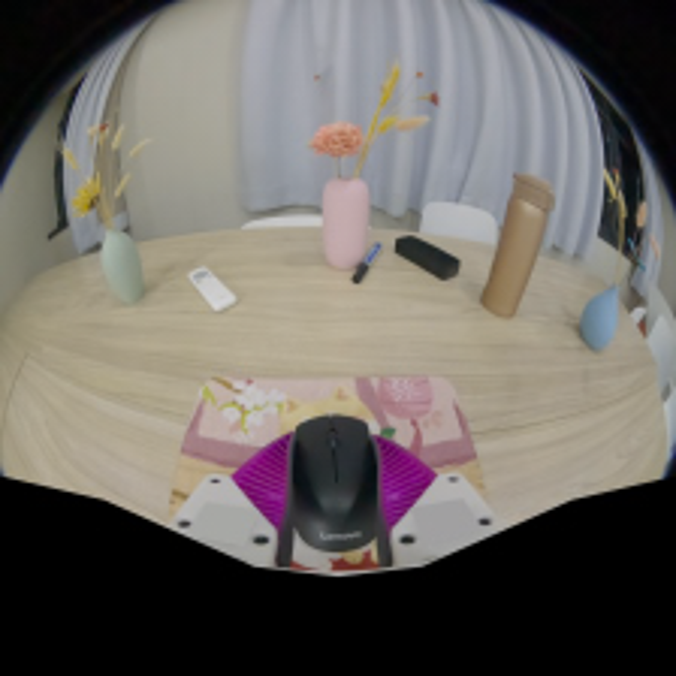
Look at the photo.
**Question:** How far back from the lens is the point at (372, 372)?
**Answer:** Close to 26.7 centimeters.

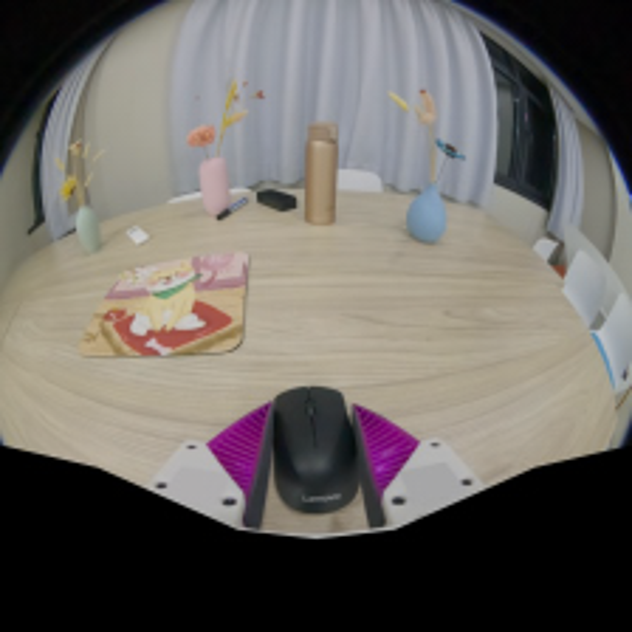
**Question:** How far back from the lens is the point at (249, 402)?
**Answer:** Close to 20.4 centimeters.

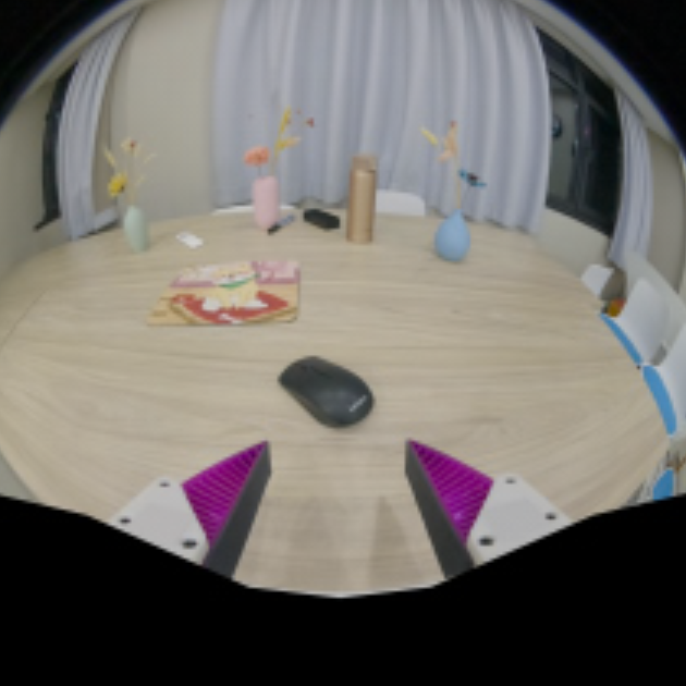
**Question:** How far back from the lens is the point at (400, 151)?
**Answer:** Close to 107.0 centimeters.

